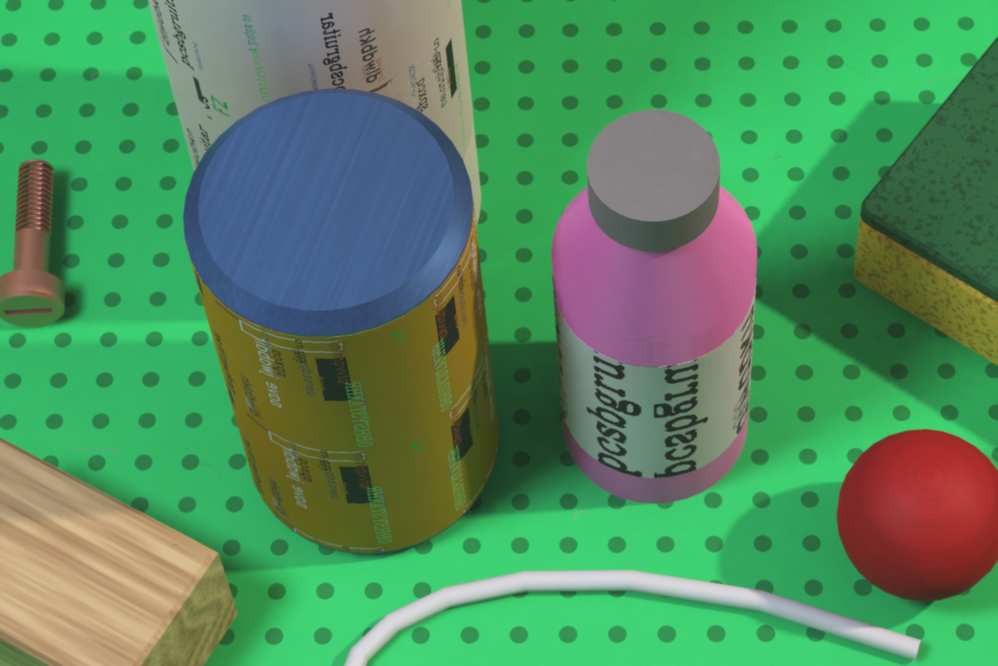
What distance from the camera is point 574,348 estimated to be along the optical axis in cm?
67.6

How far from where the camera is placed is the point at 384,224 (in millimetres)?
630

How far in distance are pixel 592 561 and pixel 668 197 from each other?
0.424 feet

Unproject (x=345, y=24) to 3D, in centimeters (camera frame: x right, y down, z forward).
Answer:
(-3.5, -7.1, 64.6)

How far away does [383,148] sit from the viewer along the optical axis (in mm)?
640

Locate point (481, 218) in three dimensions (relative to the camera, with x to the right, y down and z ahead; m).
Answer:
(-0.005, -0.031, 0.773)

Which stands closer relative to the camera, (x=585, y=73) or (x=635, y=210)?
(x=635, y=210)

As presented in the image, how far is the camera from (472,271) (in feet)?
2.121

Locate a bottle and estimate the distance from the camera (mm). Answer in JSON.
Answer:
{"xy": [654, 312], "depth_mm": 648}

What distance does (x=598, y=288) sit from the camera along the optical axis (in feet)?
2.134

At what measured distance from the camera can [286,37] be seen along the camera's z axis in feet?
2.119

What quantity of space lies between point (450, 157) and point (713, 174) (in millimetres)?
60

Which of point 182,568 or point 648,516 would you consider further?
point 648,516

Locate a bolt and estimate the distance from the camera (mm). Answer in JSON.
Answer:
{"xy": [30, 273], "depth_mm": 750}

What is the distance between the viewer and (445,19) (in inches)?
26.77

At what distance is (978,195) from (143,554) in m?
0.233

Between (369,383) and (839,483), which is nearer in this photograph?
(369,383)

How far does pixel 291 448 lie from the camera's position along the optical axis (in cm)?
67.6

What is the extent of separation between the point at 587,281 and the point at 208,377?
143 millimetres
